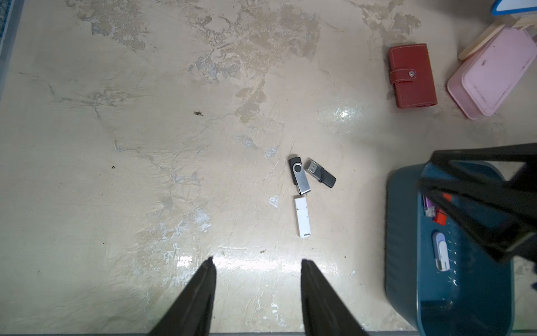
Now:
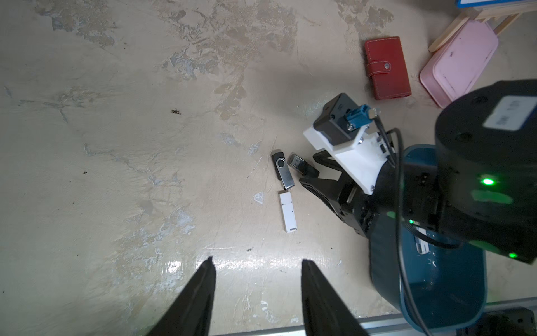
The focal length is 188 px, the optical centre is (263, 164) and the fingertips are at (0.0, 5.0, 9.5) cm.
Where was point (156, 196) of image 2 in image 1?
[176, 193]
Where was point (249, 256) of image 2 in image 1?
[262, 257]
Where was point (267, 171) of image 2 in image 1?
[283, 175]
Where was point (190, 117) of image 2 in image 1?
[211, 118]
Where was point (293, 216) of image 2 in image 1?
[307, 221]
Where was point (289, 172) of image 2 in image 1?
[305, 177]
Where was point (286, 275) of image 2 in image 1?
[297, 280]
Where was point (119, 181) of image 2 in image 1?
[143, 176]
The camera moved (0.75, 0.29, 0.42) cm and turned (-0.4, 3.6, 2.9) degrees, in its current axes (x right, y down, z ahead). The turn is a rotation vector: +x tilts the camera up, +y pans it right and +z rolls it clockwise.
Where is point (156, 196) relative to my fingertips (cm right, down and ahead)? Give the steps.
In image 1: (176, 193)
Lens distortion: small
Corrected for the turn = (176, 193) rotated by (0.4, -3.6, -2.9) degrees = (163, 197)
Disparity in x = 163 − 156 = 7 px, too small to triangulate
Depth ≈ 25.2 cm
Right of the camera ≈ -14.3 cm
Down from the camera ≈ 4.1 cm
From the fingertips = (right, down, depth) − fingertips = (-14.3, 4.1, 25.2) − (0.0, 5.0, 9.5) = (-14.3, -0.9, 15.7) cm
Between the fingers? no
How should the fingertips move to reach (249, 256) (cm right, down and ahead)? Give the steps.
In image 1: (262, 257)
Lens distortion: small
Corrected for the turn = (262, 257) rotated by (0.4, -3.6, -2.9) degrees = (255, 256)
Disparity in x = 255 − 249 = 6 px, too small to triangulate
Depth ≈ 27.2 cm
Right of the camera ≈ -2.0 cm
Down from the camera ≈ 12.4 cm
From the fingertips = (right, down, depth) − fingertips = (-2.0, 12.4, 27.2) − (0.0, 5.0, 9.5) = (-2.0, 7.4, 17.7) cm
Between the fingers? no
